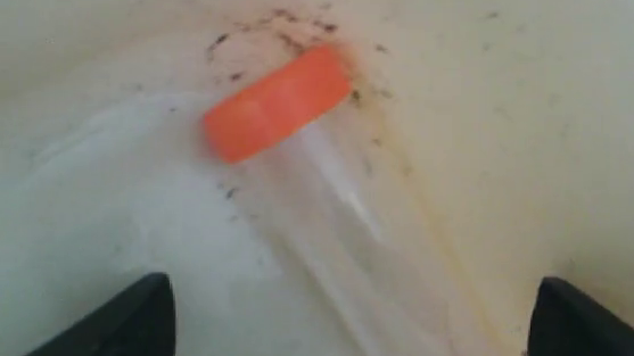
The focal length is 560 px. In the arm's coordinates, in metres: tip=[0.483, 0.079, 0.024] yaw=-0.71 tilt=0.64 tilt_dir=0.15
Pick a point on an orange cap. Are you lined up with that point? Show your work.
Orange cap: pixel (271, 109)
Going straight down, the gripper lands at: (319, 301)
Error right in the picture ≈ -0.021 m
Error up in the picture ≈ 0.043 m
Picture right, in the arm's axes = (cos(yaw), sin(yaw)) = (cos(-0.71), sin(-0.71)) = (0.758, -0.652)
Picture up, in the arm's axes = (-sin(yaw), cos(yaw)) = (0.652, 0.758)
Move = error right × picture right + error up × picture up = -0.021 × (0.758, -0.652) + 0.043 × (0.652, 0.758) = (0.012, 0.046) m
Target = tip + move = (0.483, 0.079) + (0.012, 0.046) = (0.495, 0.125) m
Length of the move = √(0.012² + 0.046²) = 0.048 m
Lined up (within 0.02 m)? 0.048 ≥ 0.02, so no
